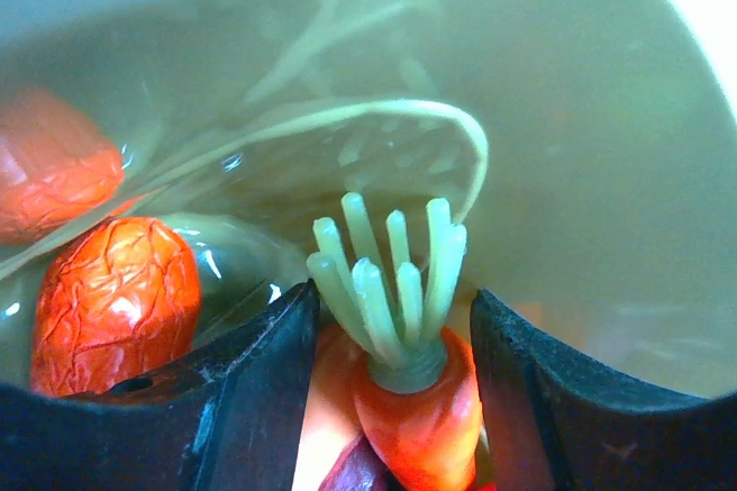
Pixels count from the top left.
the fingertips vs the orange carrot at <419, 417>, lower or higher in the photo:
higher
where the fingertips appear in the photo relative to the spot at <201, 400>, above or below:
above
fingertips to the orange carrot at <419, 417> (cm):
3.4
